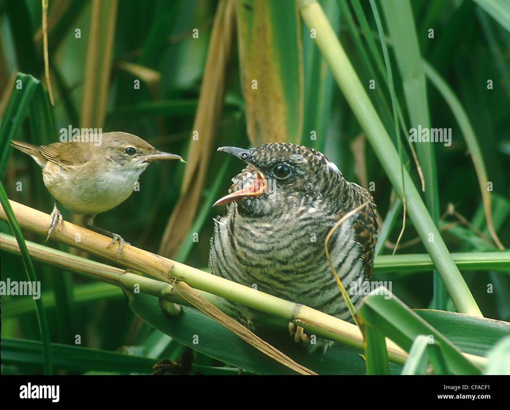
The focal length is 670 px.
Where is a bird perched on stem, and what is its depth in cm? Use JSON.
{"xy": [293, 231], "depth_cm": 47.0}
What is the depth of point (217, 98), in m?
0.524
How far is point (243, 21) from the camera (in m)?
0.506
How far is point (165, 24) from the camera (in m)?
0.635
